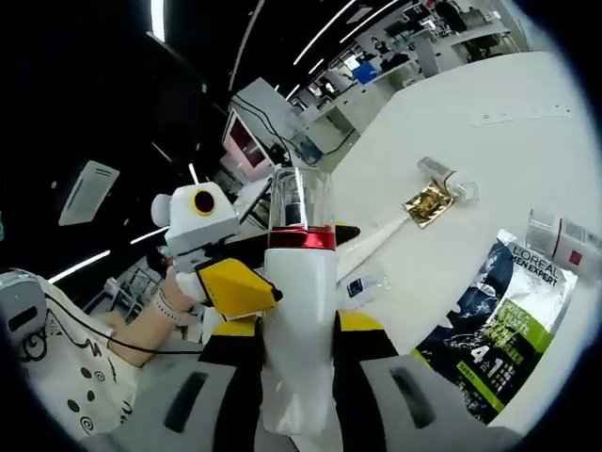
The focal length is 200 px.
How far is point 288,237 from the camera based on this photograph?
3.71 inches

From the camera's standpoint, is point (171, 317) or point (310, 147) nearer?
point (171, 317)

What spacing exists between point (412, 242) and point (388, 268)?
0.153 feet

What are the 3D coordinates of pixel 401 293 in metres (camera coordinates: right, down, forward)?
(0.117, 0.076, 0.195)

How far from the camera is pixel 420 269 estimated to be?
0.634ft

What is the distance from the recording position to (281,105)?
3.581 metres

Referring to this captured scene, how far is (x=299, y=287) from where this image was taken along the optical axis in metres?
0.088

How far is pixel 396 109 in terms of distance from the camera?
0.604m

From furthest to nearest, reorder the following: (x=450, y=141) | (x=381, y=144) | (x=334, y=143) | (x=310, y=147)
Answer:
(x=310, y=147) > (x=334, y=143) > (x=381, y=144) > (x=450, y=141)

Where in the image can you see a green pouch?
[494,330]

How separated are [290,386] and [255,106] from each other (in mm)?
4438

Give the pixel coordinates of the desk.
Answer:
(489, 141)

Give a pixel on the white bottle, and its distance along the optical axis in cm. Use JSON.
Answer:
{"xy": [299, 311], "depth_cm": 8.6}

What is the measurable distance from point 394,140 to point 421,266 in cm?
38.8

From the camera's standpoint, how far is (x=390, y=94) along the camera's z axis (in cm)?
185.1

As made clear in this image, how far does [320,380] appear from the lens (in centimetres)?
8.0

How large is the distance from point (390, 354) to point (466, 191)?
221mm

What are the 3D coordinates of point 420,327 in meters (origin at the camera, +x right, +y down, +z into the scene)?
(0.120, 0.098, 0.149)

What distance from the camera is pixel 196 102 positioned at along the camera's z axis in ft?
1.434

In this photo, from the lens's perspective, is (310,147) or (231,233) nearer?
(231,233)
